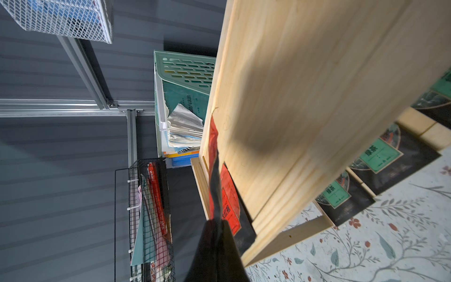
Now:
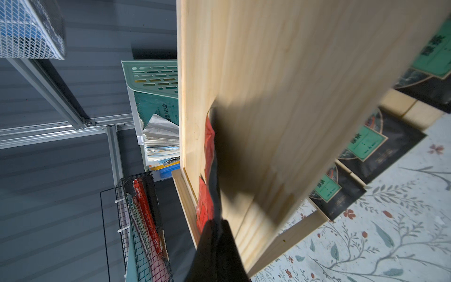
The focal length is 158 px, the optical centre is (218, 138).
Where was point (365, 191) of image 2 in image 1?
[374, 201]
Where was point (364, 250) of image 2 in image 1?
[365, 259]
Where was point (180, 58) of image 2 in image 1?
[221, 56]
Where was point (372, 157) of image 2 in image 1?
[386, 171]
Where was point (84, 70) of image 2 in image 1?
[118, 55]
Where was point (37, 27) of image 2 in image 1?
[98, 13]
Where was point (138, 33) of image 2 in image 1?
[172, 27]
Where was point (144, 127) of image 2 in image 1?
[169, 114]
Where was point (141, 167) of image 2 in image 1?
[155, 152]
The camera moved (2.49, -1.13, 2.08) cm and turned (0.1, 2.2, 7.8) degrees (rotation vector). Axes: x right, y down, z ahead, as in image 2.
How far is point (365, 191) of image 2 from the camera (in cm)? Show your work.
Same point in image 1: (374, 201)
Lens distortion: small
Corrected for the turn = (374, 201) rotated by (-0.1, -2.2, -7.8) degrees = (369, 178)
Parallax in y = 178 − 191 = -13 px
Pixels from centre = 178 − 138 = 40 px
Depth = (focal length × move down − pixels from centre × move ahead) ÷ parallax = (158 × (-1.13) − 40 × 2.08) ÷ (-13) = (-178.54 − 83.2) ÷ (-13) = -261.74 ÷ (-13) = 20.1 cm
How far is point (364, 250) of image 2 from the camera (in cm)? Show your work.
Same point in image 1: (365, 259)
Lens distortion: small, but non-square pixels can throw off triangulation
Depth ≈ 23.8 cm
